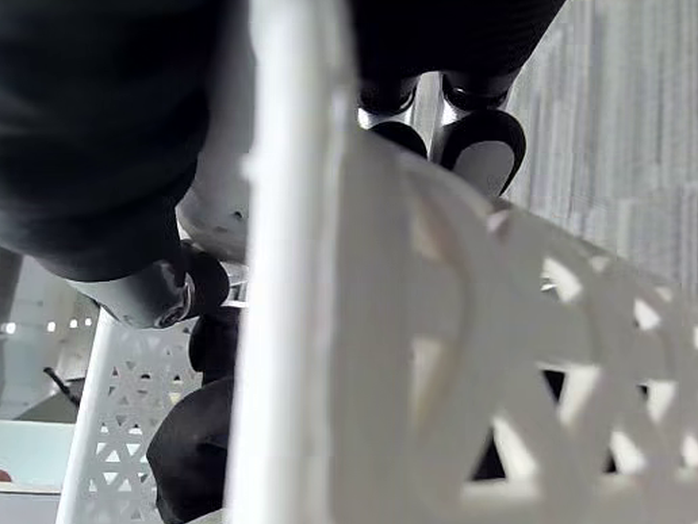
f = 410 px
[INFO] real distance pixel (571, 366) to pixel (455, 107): 6.4 centimeters.
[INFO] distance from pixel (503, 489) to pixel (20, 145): 8.2 centimeters.
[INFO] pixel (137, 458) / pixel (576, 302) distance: 20.3 centimeters.
